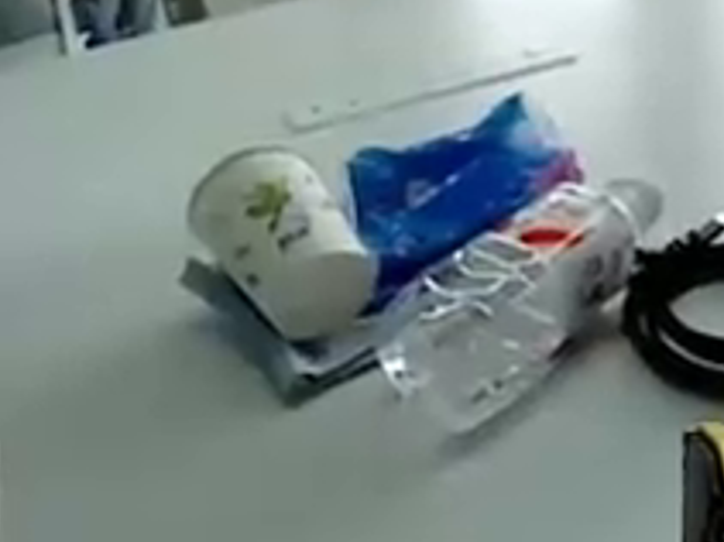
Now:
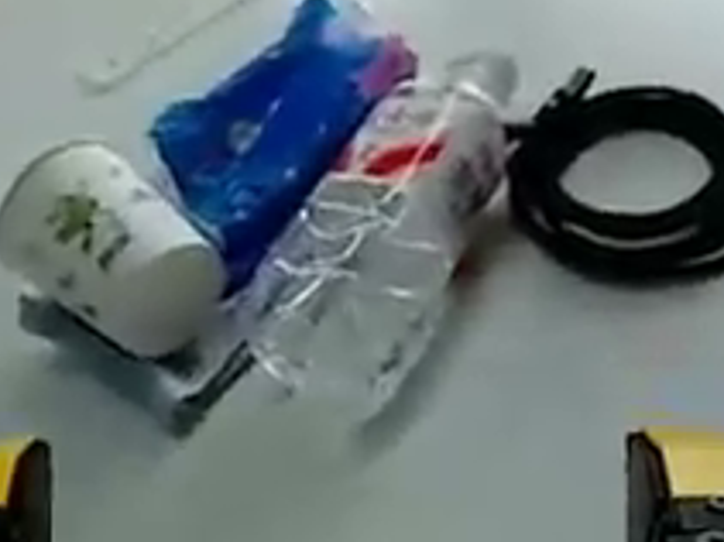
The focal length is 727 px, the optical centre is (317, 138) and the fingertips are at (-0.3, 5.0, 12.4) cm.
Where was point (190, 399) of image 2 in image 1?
[310, 377]
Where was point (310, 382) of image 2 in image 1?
[417, 394]
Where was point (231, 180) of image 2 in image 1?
[397, 224]
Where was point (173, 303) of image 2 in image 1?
[323, 299]
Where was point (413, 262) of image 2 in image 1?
[529, 326]
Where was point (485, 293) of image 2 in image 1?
[579, 370]
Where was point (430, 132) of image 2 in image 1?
[580, 224]
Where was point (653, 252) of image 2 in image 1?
out of view
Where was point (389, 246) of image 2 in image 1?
[515, 308]
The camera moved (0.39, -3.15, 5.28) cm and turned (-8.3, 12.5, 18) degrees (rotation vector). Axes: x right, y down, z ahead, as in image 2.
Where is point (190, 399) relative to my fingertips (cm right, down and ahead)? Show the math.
Match in image 1: (310, 377)
Lens distortion: large, but it has little effect on this depth
With the camera's turn undone = (310, 377) rotated by (8.3, -12.5, -18) degrees = (212, 284)
Parallax in y = 284 - 399 = -115 px
Pixels from centre = 284 - 138 = 146 px
Depth = (focal length * move down - pixels from centre * move ahead) / parallax = (727 * (-3.15) - 146 * 5.28) / (-115) = (-2290.05 - 770.88) / (-115) = -3060.93 / (-115) = 26.6 cm
Right of the camera ≈ -4.9 cm
Down from the camera ≈ 10.1 cm
Offset = (right, down, depth) - fingertips = (-4.9, 10.1, 26.6) - (-0.3, 5.0, 12.4) = (-4.6, 5.1, 14.2) cm
Between the fingers? no
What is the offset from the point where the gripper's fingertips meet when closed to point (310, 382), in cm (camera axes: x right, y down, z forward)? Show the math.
Match in image 1: (417, 394)
Lens distortion: small
With the camera's turn undone = (417, 394) rotated by (8.3, -12.5, -18) degrees = (314, 262)
Parallax in y = 262 - 382 = -120 px
Pixels from centre = 262 - 138 = 124 px
Depth = (focal length * move down - pixels from centre * move ahead) / parallax = (727 * (-3.15) - 124 * 5.28) / (-120) = (-2290.05 - 654.72) / (-120) = -2944.77 / (-120) = 24.5 cm
Right of the camera ≈ -0.2 cm
Down from the camera ≈ 8.5 cm
Offset = (right, down, depth) - fingertips = (-0.2, 8.5, 24.5) - (-0.3, 5.0, 12.4) = (0.1, 3.5, 12.1) cm
Between the fingers? no
